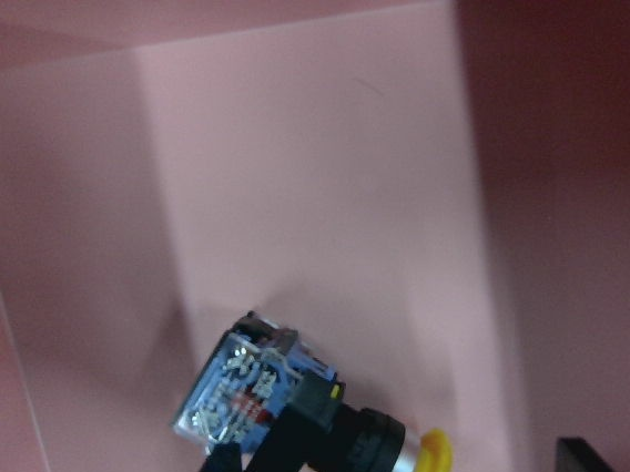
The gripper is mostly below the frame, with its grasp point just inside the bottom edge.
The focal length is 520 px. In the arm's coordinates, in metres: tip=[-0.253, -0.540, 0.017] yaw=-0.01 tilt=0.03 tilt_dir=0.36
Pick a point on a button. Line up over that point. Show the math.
Button: pixel (315, 427)
Going straight down, the gripper lands at: (395, 452)
Error right in the picture ≈ -0.024 m
Error up in the picture ≈ 0.015 m
Picture right, in the arm's axes = (cos(yaw), sin(yaw)) = (cos(-0.01), sin(-0.01)) = (1.000, -0.010)
Picture up, in the arm's axes = (-sin(yaw), cos(yaw)) = (0.010, 1.000)
Move = error right × picture right + error up × picture up = -0.024 × (1.000, -0.010) + 0.015 × (0.010, 1.000) = (-0.024, 0.015) m
Target = tip + move = (-0.253, -0.540) + (-0.024, 0.015) = (-0.277, -0.525) m
Distance to move = √((-0.024)² + 0.015²) = 0.028 m
Already lined up (within 0.02 m)? 0.028 ≥ 0.02, so no
